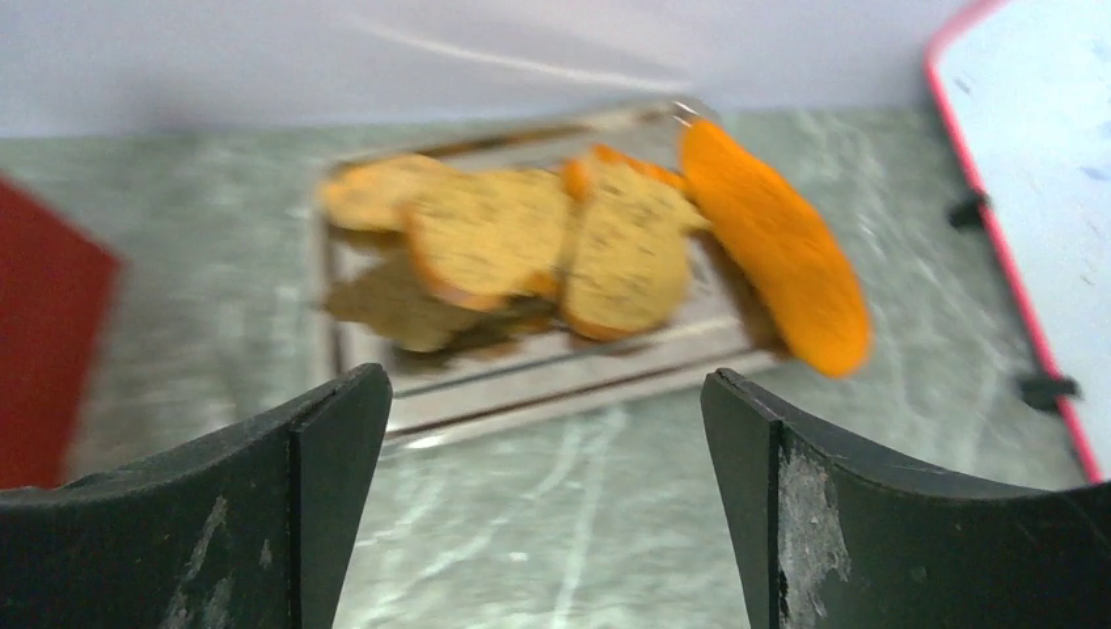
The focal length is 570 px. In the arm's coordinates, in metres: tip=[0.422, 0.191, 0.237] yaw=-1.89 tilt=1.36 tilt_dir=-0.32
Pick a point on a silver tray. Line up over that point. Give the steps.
Silver tray: pixel (468, 393)
Spot straight below the gripper: (550, 515)
Offset right in the image ≈ -0.058 m
Offset up in the image ≈ 0.079 m
Image right, in the arm's axes = (cos(yaw), sin(yaw)) = (cos(-1.89), sin(-1.89)) = (-0.314, -0.949)
Image up, in the arm's axes = (-sin(yaw), cos(yaw)) = (0.949, -0.314)
Move = offset right * image right + offset up * image up = -0.058 * (-0.314, -0.949) + 0.079 * (0.949, -0.314) = (0.093, 0.030) m
Target = tip + move = (0.422, 0.191) + (0.093, 0.030) = (0.515, 0.221) m
Length of the move = sqrt(0.093^2 + 0.030^2) = 0.098 m
Lined up already (within 0.02 m)? 0.098 >= 0.02, so no
